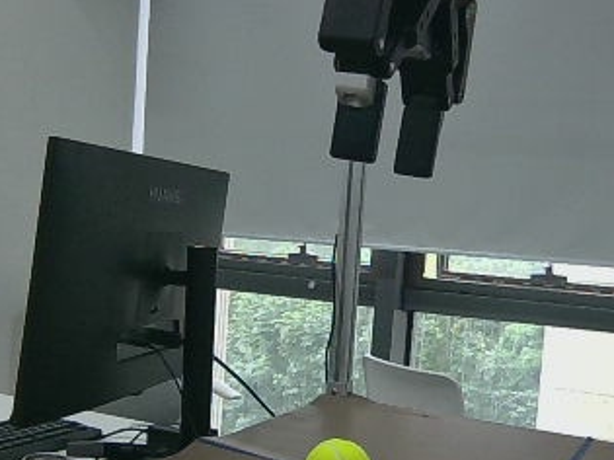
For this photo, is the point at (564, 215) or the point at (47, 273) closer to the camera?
The point at (47, 273)
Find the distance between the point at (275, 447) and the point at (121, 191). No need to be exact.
Approximately 36cm
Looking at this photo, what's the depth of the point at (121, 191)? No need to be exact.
Approximately 111cm
